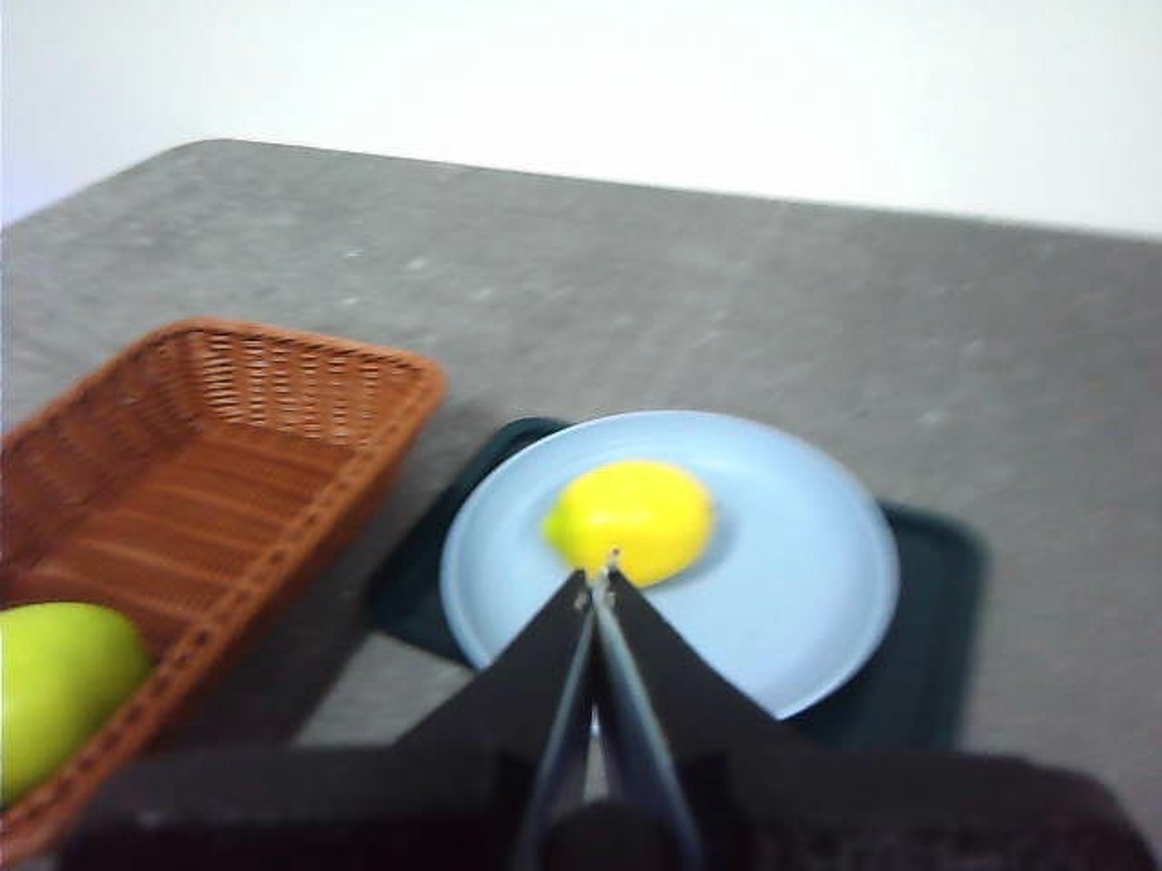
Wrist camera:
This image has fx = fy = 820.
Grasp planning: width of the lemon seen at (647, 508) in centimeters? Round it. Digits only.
5
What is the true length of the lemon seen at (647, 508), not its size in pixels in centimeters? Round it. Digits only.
7
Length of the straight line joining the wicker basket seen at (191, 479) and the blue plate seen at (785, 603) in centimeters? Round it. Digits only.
33
